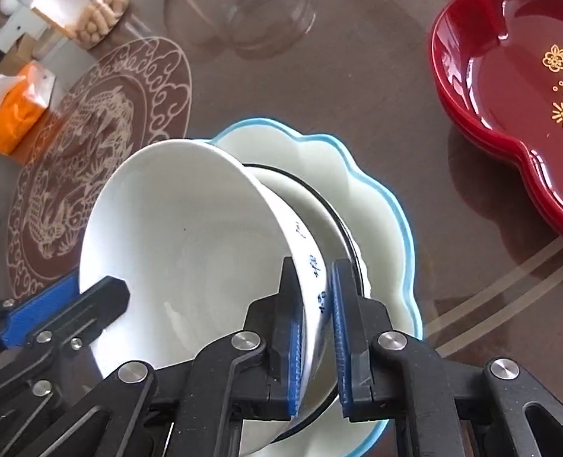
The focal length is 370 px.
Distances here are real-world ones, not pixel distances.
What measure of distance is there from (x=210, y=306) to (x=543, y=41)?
0.217 meters

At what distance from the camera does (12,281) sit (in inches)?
14.84

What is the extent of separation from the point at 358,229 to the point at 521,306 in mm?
91

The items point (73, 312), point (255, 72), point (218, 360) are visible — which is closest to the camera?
point (218, 360)

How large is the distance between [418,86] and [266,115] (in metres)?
0.104

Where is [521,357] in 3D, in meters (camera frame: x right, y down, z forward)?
(0.110, 0.065, 0.138)

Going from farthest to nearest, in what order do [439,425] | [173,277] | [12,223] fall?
[12,223]
[173,277]
[439,425]

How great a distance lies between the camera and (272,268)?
0.468 ft

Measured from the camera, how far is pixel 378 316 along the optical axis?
3.58 inches

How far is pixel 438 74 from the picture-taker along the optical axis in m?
0.131

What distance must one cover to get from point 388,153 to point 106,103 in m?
0.320

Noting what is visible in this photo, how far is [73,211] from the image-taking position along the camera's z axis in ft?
1.090

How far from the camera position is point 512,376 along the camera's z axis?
6.4 cm

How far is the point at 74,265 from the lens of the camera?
307mm

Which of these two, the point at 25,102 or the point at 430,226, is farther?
the point at 25,102

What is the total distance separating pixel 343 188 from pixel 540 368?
129 millimetres

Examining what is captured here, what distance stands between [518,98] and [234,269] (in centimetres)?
15.6

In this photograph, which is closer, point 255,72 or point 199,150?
point 199,150

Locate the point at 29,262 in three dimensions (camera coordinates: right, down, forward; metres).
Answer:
(-0.300, 0.052, 0.361)

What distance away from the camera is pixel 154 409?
0.229ft

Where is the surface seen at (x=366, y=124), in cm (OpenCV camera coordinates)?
(5.0, -6.1, 20.6)

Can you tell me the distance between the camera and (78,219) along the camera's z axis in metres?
0.324

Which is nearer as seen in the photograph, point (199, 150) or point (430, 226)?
point (199, 150)
